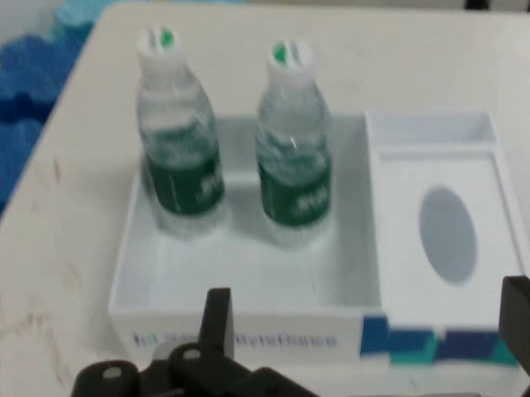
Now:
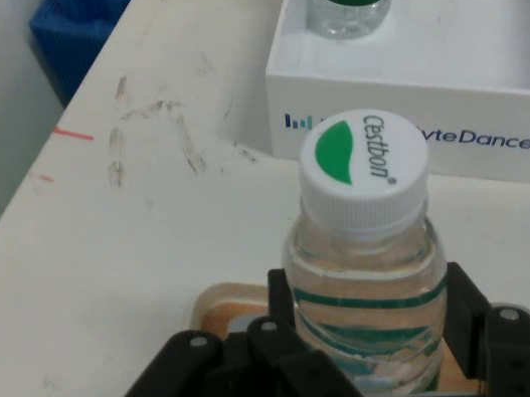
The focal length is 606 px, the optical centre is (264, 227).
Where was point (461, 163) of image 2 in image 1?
[287, 354]
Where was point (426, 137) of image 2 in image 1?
[252, 340]
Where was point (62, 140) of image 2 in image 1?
out of view
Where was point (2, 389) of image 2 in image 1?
out of view
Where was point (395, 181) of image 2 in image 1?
out of view
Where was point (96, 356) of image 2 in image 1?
out of view
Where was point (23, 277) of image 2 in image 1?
out of view
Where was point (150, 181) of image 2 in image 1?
out of view
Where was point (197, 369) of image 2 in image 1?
on the gripper
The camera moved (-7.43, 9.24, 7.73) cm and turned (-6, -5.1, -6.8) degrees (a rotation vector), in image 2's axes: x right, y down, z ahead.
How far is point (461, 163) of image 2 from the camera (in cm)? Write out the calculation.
Same point in image 1: (287, 354)
Lens distortion: small
Without the rotation = (287, 354) rotated by (6, 5.1, 6.8) degrees = (329, 295)
Disparity in x = 329 − 461 = -132 px
Pixels from centre = 329 − 264 = 65 px
Depth = (focal length × move right − pixels from centre × move ahead) / disparity = (606 × (-7.43) − 65 × 7.73) / (-132) = (-4502.58 − 502.45) / (-132) = -5005.03 / (-132) = 37.9 cm
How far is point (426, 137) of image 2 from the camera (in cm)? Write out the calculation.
Same point in image 1: (252, 340)
Lens distortion: small
Without the rotation = (252, 340) rotated by (6, 5.1, 6.8) degrees = (296, 277)
Disparity in y = 277 − 137 = 140 px
Pixels from centre = 277 − 227 = 50 px
Depth = (focal length × move down − pixels from centre × move ahead) / disparity = (606 × 9.24 − 50 × 7.73) / 140 = (5599.44 − 386.5) / 140 = 5212.94 / 140 = 37.2 cm
